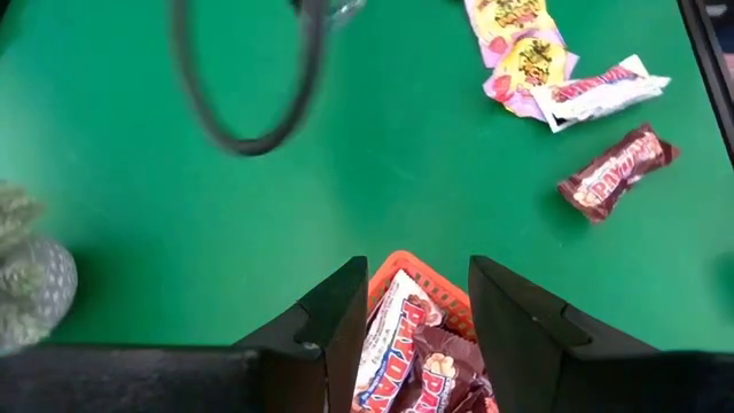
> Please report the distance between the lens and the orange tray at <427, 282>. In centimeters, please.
23.3 centimeters
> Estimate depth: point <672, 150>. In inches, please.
11.0 inches
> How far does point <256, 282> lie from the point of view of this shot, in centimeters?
29.3 centimeters
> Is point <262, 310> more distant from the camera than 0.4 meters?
No
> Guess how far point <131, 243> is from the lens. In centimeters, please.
31.3 centimeters
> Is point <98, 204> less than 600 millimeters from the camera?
Yes
